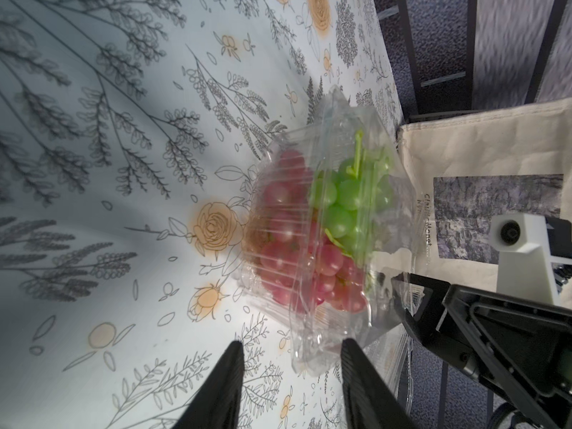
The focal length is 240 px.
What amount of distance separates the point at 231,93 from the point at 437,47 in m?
0.42

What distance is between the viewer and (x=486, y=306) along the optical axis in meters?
0.15

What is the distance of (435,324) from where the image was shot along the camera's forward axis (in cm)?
24.1

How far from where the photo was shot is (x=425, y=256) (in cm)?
50.8

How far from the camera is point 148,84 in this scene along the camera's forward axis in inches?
4.16

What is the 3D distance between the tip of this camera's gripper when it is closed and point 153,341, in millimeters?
67

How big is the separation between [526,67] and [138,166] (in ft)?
1.88

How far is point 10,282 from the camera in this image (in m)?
0.08

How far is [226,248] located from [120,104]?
0.08 m

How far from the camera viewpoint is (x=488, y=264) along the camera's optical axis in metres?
0.44

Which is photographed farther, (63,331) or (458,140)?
(458,140)

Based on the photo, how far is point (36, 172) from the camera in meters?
0.08

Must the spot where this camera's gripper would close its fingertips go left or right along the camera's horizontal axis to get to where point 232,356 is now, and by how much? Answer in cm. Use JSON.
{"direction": "left", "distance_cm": 1.9}

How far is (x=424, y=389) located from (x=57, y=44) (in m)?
0.85

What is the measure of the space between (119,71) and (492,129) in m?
0.48

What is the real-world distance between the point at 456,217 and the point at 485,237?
0.178ft

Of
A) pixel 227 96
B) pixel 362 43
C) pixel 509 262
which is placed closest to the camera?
pixel 227 96

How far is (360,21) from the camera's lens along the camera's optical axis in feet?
0.92

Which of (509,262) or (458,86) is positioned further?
(458,86)

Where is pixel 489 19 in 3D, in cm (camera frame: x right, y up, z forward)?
(29.1, 26.2, 33.9)

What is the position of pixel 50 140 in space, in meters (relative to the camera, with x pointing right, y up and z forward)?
(-0.080, 0.023, 0.083)

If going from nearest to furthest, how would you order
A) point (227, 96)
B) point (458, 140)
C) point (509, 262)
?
point (227, 96)
point (509, 262)
point (458, 140)

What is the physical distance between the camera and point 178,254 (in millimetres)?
122

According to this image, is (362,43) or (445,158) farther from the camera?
(445,158)

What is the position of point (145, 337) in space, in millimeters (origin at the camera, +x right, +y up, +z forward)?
(-64, -53, 111)

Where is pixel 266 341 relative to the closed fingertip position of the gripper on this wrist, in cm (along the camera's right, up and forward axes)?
(-1.6, -3.8, 8.5)

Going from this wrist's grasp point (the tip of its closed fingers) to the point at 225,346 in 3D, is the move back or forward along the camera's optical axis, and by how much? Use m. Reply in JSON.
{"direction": "forward", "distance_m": 0.054}
